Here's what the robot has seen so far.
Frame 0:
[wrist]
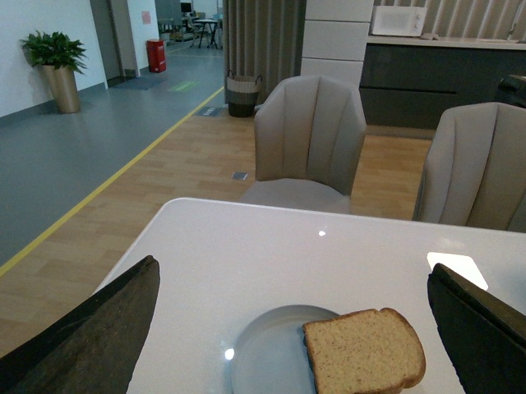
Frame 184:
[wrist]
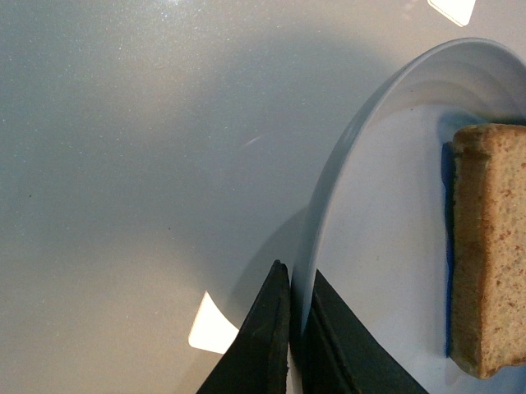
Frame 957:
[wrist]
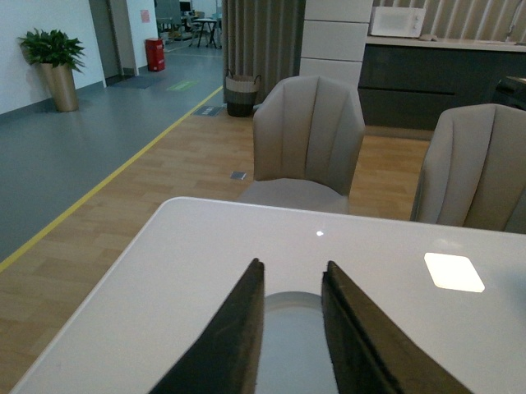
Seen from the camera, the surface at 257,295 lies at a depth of 8 centimetres.
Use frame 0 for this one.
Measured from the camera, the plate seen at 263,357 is 45 centimetres away.
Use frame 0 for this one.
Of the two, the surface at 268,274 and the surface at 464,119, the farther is the surface at 464,119.
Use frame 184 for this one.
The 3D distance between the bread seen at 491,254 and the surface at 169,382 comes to 17 centimetres.
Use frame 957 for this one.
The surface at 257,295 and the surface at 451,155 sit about 126 centimetres from each other.
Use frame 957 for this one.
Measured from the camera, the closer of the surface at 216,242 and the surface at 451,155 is the surface at 216,242.
